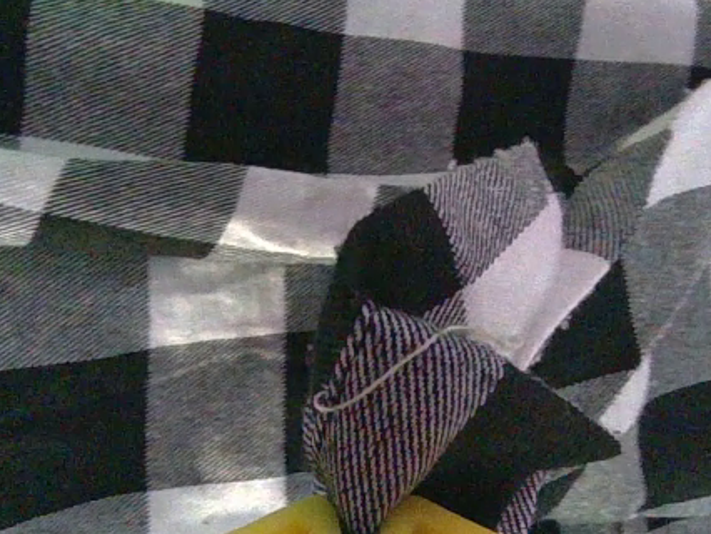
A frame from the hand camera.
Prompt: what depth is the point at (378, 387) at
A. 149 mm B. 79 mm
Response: B

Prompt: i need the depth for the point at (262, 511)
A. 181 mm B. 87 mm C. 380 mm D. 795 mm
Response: A

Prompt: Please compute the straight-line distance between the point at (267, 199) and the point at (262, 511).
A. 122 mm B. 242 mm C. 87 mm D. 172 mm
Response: C

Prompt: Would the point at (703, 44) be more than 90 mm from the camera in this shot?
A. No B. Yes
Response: B

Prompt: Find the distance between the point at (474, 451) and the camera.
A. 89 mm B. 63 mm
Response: A

